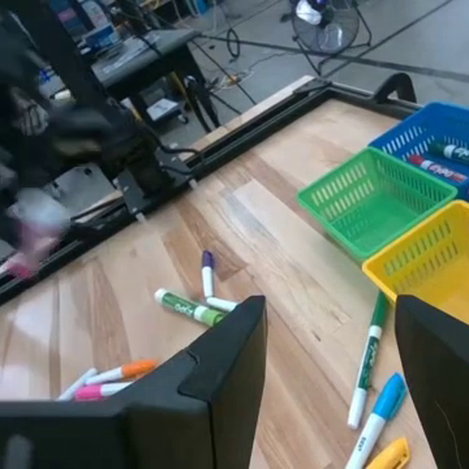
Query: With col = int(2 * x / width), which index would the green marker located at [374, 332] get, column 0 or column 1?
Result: column 1
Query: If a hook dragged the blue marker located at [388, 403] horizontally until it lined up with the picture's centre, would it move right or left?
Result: left
